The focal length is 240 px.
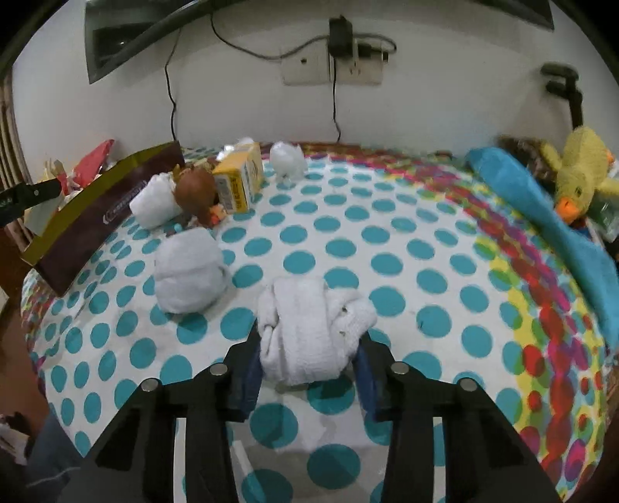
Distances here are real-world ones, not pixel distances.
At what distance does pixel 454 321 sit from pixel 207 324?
0.161m

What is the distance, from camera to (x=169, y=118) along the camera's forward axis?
1.403ft

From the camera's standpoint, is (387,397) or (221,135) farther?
(221,135)

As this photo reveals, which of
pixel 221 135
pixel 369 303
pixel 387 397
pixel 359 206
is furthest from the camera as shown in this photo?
pixel 221 135

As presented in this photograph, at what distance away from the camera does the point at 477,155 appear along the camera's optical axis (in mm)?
276

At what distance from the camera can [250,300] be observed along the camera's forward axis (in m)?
0.155

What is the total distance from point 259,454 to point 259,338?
0.061 metres

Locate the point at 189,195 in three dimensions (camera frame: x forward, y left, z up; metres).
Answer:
(0.188, 0.108, 0.060)

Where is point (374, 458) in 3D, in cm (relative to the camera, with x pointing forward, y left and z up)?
(8.0, -3.1, -9.2)

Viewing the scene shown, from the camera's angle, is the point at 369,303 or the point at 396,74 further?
the point at 396,74

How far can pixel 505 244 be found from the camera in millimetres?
176

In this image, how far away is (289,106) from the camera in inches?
14.47

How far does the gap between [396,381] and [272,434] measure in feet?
0.223

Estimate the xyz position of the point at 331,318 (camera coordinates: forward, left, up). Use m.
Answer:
(0.099, -0.009, -0.024)

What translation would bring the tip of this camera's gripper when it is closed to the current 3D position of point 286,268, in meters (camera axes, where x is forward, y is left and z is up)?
(0.046, 0.018, 0.032)

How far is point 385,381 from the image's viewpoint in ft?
0.237

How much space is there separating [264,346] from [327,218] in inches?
5.79

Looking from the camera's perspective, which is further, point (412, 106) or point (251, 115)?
point (251, 115)

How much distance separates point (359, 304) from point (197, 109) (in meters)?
0.537

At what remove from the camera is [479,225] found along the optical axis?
0.199 metres

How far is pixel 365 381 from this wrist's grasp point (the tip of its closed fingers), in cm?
5.2

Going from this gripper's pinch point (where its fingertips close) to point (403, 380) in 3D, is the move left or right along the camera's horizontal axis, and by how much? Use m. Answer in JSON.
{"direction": "right", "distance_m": 0.031}

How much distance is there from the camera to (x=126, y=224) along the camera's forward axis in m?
0.253

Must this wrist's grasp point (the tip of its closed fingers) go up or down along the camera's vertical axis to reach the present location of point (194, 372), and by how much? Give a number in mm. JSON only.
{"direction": "down", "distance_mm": 28}

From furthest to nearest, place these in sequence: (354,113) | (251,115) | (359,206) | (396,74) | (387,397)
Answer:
1. (251,115)
2. (354,113)
3. (396,74)
4. (359,206)
5. (387,397)

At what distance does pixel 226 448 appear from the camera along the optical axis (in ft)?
0.154

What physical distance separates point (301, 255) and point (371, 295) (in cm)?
6.4
